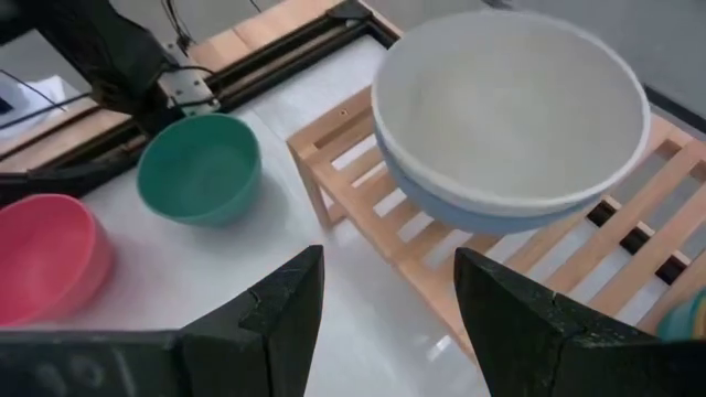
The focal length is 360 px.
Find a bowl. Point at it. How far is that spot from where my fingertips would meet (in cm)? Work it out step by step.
Where the fingertips would meet: pixel (391, 261), depth ≈ 10.9 cm
Bowl: pixel (55, 244), depth ≈ 47.1 cm
Ahead = object depth - fingertip depth = 47.1 - 10.9 = 36.2 cm
Right of the fingertips ≈ -41.2 cm
Down from the fingertips ≈ 4.0 cm
Straight-line distance = √(ahead² + right² + down²) = √(36.2² + (-41.2)² + 4.0²) = 55.0 cm
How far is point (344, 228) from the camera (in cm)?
45.4
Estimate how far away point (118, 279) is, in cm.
45.0
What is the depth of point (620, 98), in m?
0.19
